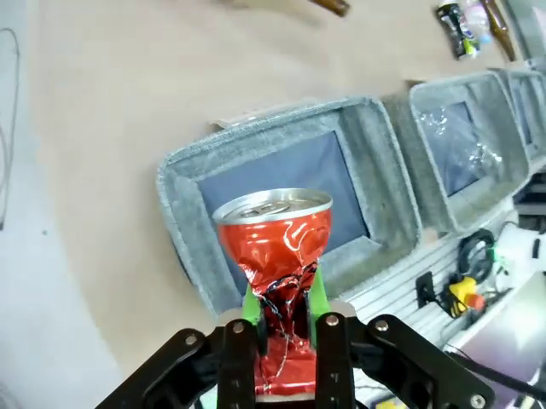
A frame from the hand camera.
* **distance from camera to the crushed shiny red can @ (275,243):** 12 centimetres.
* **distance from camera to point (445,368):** 8 centimetres.
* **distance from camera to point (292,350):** 12 centimetres.
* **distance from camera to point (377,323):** 10 centimetres.
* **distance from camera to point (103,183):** 33 centimetres.
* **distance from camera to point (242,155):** 38 centimetres.
